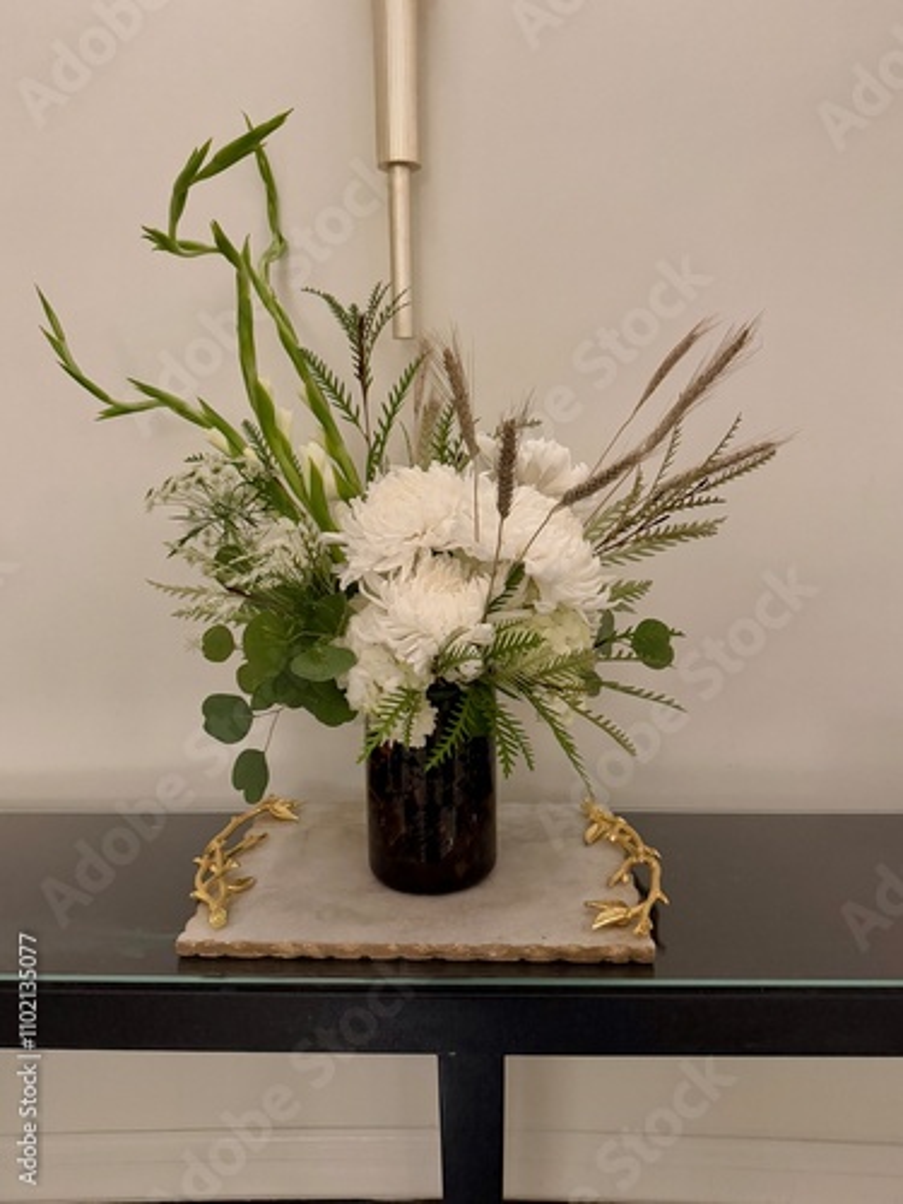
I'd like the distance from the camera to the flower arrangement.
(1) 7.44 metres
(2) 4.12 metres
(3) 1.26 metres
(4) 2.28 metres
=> 3
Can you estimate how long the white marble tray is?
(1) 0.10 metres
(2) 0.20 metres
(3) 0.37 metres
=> 3
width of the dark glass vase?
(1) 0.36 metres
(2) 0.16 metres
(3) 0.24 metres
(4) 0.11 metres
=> 4
